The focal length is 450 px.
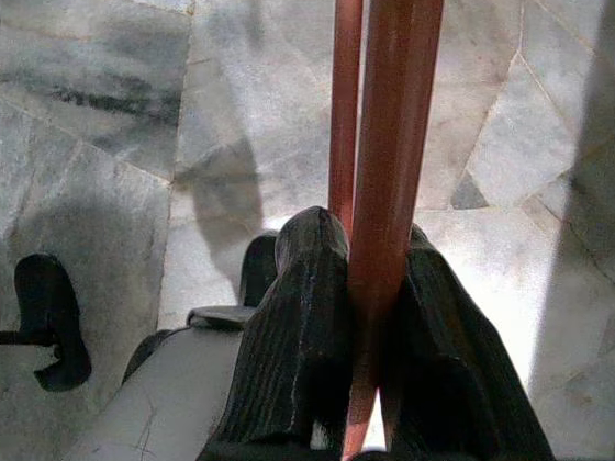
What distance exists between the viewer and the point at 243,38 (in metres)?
0.619

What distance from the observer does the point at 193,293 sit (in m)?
0.646

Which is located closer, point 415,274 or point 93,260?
point 415,274

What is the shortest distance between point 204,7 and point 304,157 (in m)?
0.253

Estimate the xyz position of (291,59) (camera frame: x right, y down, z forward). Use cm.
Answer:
(-2.3, -24.0, 62.0)

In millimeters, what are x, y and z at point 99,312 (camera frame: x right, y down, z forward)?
(-299, 117, 648)

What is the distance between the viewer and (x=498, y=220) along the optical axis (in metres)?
0.643

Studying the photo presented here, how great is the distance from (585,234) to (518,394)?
0.697m

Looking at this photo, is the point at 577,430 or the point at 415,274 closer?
the point at 415,274

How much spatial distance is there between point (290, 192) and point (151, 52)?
27.9 cm

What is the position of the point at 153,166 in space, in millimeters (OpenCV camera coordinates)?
(-219, -92, 635)

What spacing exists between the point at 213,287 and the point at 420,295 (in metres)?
0.601

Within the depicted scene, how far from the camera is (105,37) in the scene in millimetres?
624

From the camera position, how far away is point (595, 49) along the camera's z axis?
2.053 ft

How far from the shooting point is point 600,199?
0.640 m

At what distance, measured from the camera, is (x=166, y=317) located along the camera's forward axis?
64.8cm

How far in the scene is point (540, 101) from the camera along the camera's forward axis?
631 millimetres

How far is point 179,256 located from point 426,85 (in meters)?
0.617

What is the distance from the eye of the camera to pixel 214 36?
2.034 feet

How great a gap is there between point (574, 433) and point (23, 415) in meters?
0.815
